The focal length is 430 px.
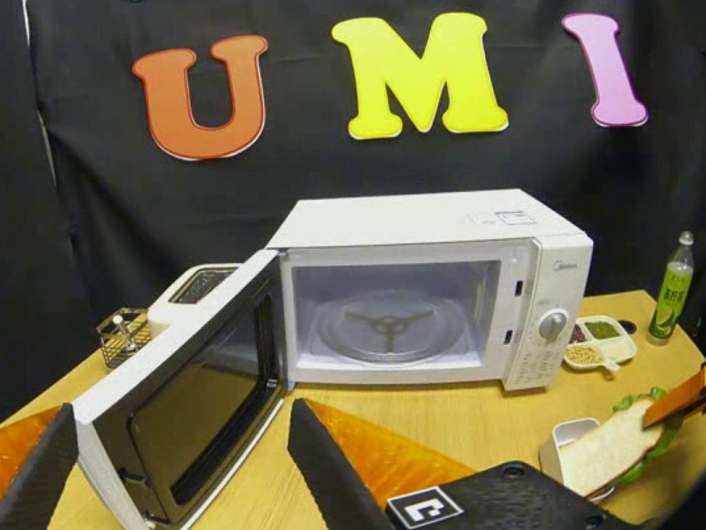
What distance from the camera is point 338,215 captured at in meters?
0.618

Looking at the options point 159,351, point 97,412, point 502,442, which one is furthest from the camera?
point 502,442

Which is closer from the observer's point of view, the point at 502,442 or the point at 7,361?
the point at 502,442

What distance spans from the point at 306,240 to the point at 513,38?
71.0cm

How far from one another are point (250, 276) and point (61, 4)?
92.0cm

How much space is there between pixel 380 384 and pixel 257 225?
1.550 ft

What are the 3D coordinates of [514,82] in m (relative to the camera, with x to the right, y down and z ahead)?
(0.388, -0.412, 0.788)

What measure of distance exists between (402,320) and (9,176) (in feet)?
2.818

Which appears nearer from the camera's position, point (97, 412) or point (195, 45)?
point (97, 412)

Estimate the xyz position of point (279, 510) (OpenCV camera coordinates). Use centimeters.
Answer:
(-4.8, 29.5, 37.4)

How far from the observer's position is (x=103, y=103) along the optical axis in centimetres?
73.4

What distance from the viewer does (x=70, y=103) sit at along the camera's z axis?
70.8 centimetres

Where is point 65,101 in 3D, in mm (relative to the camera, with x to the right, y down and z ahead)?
(-614, -421, 703)

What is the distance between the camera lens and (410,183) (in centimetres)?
86.9

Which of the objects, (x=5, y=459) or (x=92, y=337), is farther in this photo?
(x=92, y=337)

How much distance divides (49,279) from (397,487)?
97.1 centimetres

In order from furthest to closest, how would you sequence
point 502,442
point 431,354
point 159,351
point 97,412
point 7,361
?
point 7,361 > point 431,354 > point 502,442 > point 159,351 > point 97,412

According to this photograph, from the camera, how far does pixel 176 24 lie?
71.4cm

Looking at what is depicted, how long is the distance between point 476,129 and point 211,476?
2.716ft

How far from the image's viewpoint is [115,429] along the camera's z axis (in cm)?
22.1

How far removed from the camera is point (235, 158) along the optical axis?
826 mm

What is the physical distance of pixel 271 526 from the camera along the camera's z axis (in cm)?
35.2

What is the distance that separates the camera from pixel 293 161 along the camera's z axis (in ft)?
2.760
